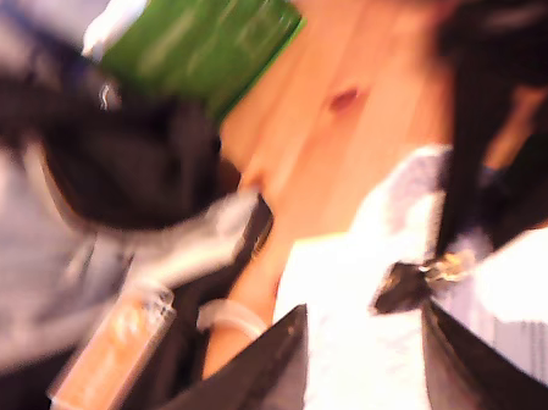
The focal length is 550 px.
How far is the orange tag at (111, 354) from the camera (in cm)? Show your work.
Physical span ≈ 4.2 cm
Opposite edges: (89, 339), (138, 373)
Span in pixels = √((138 - 89)² + (373 - 339)²) = 60 px
Distance = focal length · physical span / span in pixels = 550 · 4.2 / 60 = 38.5 cm
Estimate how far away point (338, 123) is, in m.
0.466
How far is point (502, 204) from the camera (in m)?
0.170
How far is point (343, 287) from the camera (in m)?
0.375
